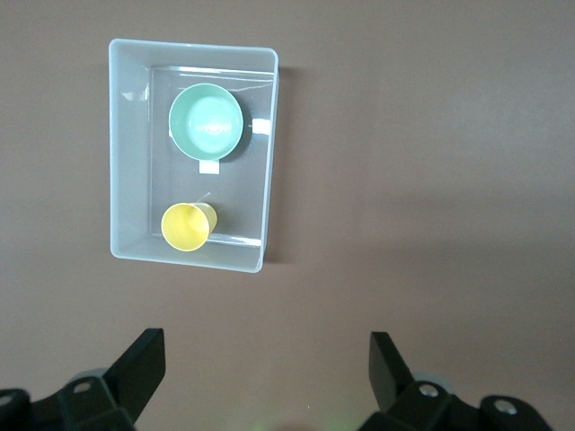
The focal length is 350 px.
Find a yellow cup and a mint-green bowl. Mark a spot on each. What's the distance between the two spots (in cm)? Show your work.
Yellow cup: pixel (189, 224), depth ≈ 57.5 cm
Mint-green bowl: pixel (207, 118), depth ≈ 59.3 cm
Difference in the image plane ≈ 18.1 cm
Depth difference = 59.3 - 57.5 = 1.8 cm
Distance = sqrt(difference in the image plane^2 + depth difference^2) = sqrt(18.1^2 + 1.8^2) = 18.2 cm
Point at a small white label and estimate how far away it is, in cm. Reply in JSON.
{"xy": [208, 166], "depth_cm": 60.7}
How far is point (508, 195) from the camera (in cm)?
57.5
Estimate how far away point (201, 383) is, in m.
0.674
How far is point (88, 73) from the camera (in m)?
0.592
